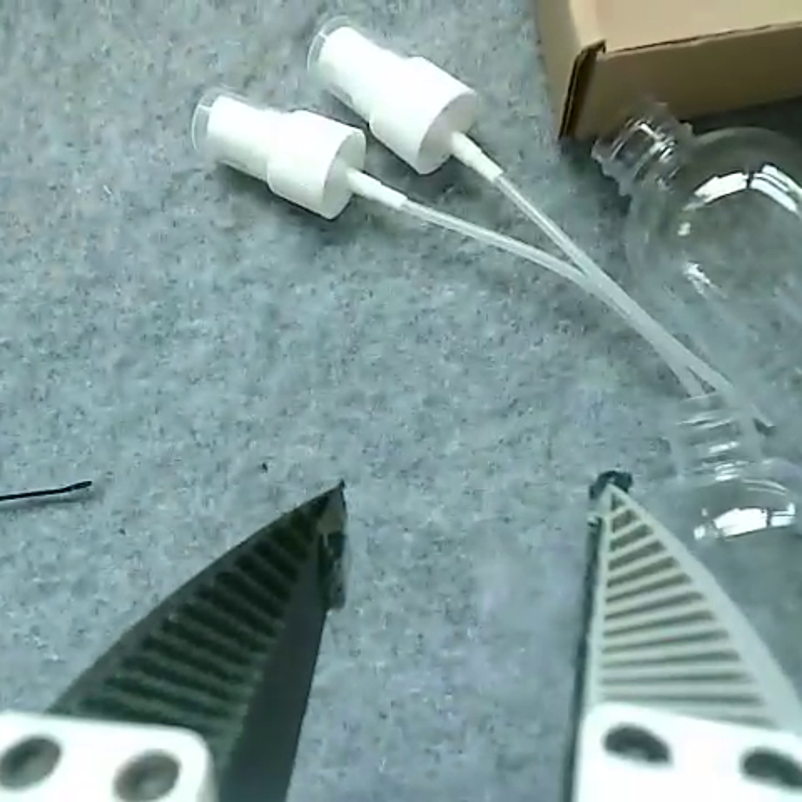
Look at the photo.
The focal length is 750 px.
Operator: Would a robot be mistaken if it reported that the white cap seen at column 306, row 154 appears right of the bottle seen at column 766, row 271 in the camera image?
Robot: yes
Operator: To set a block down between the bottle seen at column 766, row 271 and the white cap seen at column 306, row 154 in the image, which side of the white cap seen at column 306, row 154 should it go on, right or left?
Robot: right
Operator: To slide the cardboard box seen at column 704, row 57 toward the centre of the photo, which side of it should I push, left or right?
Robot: right
